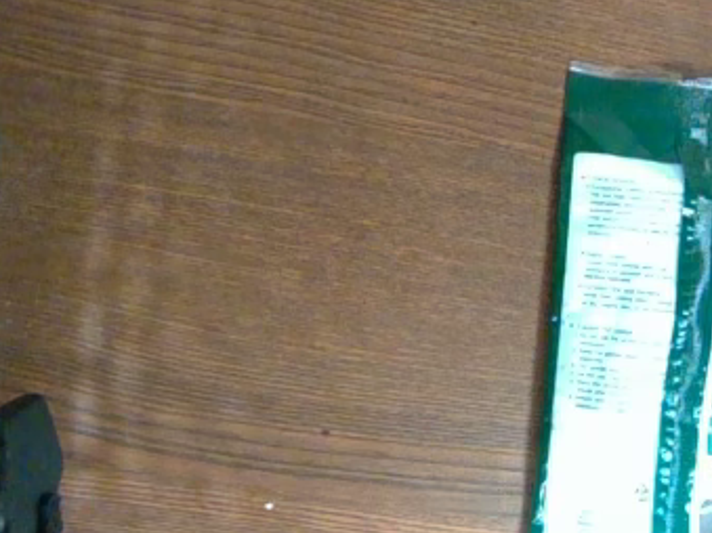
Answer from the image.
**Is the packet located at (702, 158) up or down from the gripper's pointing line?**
Down.

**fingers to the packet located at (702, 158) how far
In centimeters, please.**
28.0 centimeters.

